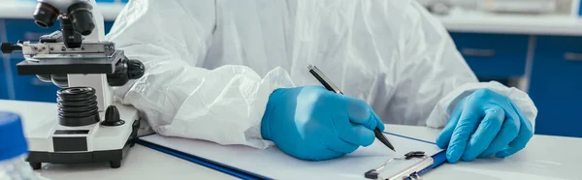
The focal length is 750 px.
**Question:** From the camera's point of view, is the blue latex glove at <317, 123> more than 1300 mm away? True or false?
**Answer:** False

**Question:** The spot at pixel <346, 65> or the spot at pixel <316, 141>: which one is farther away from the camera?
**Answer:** spot at pixel <346, 65>

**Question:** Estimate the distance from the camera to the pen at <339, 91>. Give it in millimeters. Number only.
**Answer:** 858

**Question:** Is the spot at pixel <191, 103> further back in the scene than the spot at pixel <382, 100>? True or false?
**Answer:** False

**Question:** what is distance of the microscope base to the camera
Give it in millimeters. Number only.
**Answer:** 775

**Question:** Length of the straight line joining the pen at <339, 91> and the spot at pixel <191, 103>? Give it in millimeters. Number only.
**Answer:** 169

